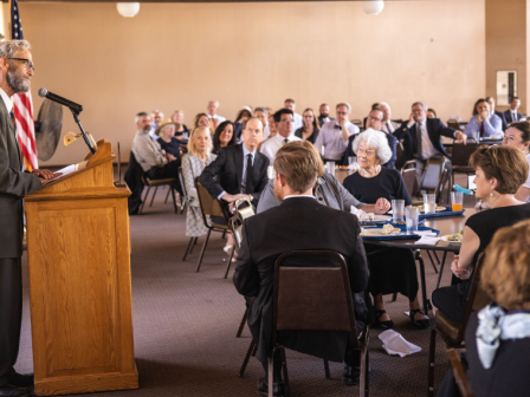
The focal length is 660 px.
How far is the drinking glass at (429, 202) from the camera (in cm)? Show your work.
Edges: (425, 191), (426, 213)
Real size ≈ 14.1 cm
Size in the image = √((426 − 425)² + (213 − 191)²) = 22 px
Distance = focal length × real size / size in the image = 660 × 14.1 / 22 = 423.0 cm
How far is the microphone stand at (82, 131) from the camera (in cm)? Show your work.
Edges: (72, 110), (95, 152)
Real size ≈ 23.3 cm
Size in the image = √((95 − 72)² + (152 − 110)²) = 48 px
Distance = focal length × real size / size in the image = 660 × 23.3 / 48 = 320.4 cm
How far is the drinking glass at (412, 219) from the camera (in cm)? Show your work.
Edges: (411, 205), (413, 231)
Real size ≈ 14.3 cm
Size in the image = √((413 − 411)² + (231 − 205)²) = 26 px
Distance = focal length × real size / size in the image = 660 × 14.3 / 26 = 363.0 cm
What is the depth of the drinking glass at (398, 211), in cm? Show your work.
Edges: (397, 199), (397, 224)
Real size ≈ 14.9 cm
Size in the image = 224 − 199 = 25 px
Distance = focal length × real size / size in the image = 660 × 14.9 / 25 = 393.4 cm
